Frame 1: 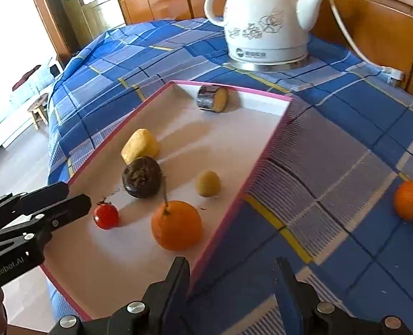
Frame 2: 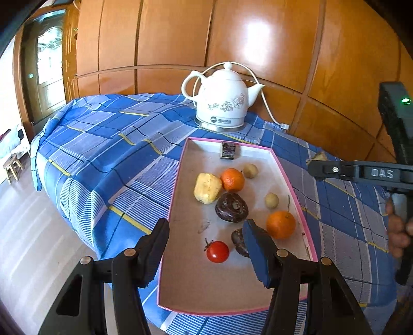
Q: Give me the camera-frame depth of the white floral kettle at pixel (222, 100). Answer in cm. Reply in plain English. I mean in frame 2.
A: The range from the camera to the white floral kettle at pixel (222, 100) is 37.1 cm.
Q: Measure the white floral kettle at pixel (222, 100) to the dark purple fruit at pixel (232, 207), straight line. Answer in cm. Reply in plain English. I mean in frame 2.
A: The estimated distance from the dark purple fruit at pixel (232, 207) to the white floral kettle at pixel (222, 100) is 29.1 cm.
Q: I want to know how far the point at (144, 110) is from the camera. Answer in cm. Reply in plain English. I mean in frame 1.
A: From the lens, the point at (144, 110) is about 31.9 cm away.
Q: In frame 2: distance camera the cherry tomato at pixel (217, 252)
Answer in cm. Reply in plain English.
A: Along the camera's viewing axis, the cherry tomato at pixel (217, 252) is 15.9 cm out.
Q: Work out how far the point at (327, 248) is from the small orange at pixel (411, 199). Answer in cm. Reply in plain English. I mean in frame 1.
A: The vector from the point at (327, 248) to the small orange at pixel (411, 199) has a length of 9.6 cm.
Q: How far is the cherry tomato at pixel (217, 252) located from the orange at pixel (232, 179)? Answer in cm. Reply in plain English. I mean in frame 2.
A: Measured in 3D, the distance from the cherry tomato at pixel (217, 252) to the orange at pixel (232, 179) is 11.2 cm.
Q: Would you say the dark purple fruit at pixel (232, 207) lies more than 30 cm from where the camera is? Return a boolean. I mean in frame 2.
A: False
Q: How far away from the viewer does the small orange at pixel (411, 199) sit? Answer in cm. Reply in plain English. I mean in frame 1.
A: From where the picture was taken, the small orange at pixel (411, 199) is about 15.1 cm away.
